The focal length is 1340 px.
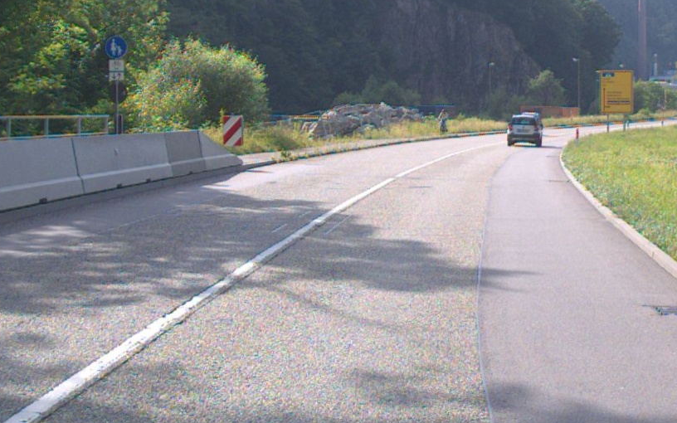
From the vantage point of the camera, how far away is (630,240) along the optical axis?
1694 centimetres

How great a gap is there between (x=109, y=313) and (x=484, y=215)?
10.9 m

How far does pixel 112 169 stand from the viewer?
2364cm

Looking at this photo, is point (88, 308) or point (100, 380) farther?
point (88, 308)

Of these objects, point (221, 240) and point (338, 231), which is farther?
point (338, 231)

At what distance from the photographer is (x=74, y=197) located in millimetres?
21295

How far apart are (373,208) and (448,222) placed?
303cm

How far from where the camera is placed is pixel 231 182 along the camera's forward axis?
28.8m

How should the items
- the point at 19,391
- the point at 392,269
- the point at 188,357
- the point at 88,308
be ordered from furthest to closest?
the point at 392,269, the point at 88,308, the point at 188,357, the point at 19,391

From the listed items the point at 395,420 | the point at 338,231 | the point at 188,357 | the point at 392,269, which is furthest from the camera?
the point at 338,231

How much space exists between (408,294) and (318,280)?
4.06 feet

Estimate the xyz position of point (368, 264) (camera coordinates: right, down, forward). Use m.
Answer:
(0.32, 0.53, 13.99)

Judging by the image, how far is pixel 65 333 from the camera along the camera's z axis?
9.69m

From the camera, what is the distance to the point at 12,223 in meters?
18.4

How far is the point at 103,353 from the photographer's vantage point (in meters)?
8.82

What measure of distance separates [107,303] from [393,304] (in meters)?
2.31

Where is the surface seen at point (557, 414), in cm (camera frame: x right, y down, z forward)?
(114, 101, 702)

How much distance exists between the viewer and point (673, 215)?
1775 cm

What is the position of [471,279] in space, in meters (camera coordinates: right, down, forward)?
(1.26, 0.62, 12.69)

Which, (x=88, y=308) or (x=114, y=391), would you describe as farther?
(x=88, y=308)

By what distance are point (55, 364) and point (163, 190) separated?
17.4 metres

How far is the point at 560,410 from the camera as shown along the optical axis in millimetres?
7166

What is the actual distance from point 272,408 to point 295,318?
3.16m
